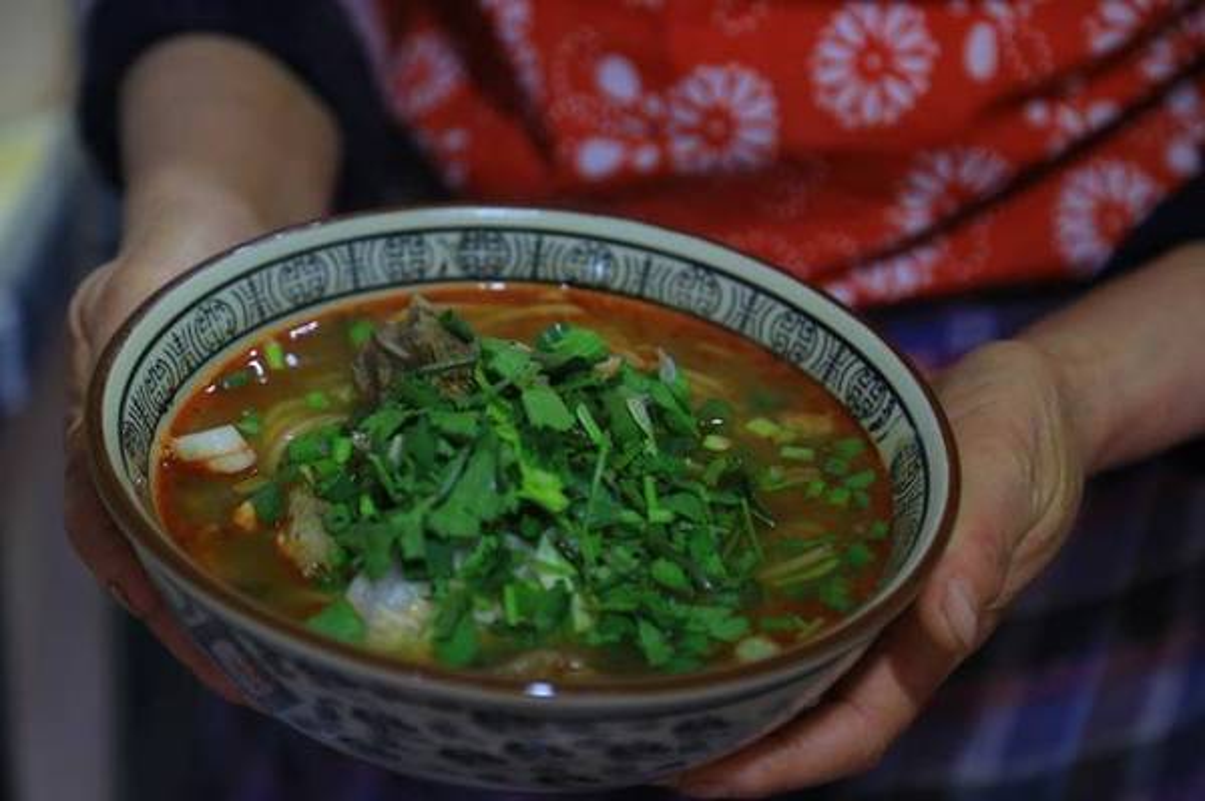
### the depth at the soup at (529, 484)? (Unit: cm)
59.4 centimetres.

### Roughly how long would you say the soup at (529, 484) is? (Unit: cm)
17.5 centimetres.

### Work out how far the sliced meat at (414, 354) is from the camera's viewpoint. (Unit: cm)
64.6 centimetres.

